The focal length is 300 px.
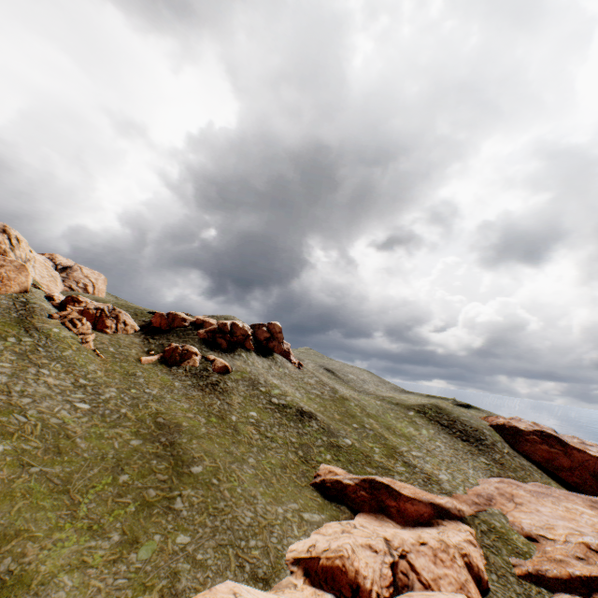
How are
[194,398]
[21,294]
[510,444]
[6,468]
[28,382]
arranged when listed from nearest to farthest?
[6,468]
[28,382]
[194,398]
[21,294]
[510,444]

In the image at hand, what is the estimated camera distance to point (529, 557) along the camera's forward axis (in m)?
30.8

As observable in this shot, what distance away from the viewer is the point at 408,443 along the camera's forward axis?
50031 mm

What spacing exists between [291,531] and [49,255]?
286 feet

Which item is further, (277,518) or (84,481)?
(277,518)

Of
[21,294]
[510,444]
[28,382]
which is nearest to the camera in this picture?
[28,382]

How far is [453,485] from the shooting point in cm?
4084

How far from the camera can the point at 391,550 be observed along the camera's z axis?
980 inches

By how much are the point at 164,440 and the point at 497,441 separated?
61.6 metres

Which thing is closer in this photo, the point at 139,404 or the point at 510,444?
the point at 139,404

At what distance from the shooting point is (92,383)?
1467 inches

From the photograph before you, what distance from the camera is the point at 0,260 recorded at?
47.5 m

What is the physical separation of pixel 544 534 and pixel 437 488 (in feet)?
37.0

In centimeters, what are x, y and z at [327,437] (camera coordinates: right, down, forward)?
(415, 2022, 4356)

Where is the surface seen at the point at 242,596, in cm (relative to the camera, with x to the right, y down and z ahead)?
(-294, 1549, 1556)

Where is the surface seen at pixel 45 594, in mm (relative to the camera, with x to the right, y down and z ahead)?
(-14039, 16366, 16547)

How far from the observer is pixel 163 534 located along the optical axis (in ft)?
72.5

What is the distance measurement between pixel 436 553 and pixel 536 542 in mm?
17045

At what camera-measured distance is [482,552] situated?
101ft

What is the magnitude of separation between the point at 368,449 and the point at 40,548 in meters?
37.2

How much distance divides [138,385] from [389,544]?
3475 cm

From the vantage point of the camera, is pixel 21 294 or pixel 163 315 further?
pixel 163 315

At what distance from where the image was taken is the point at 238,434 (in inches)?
1495
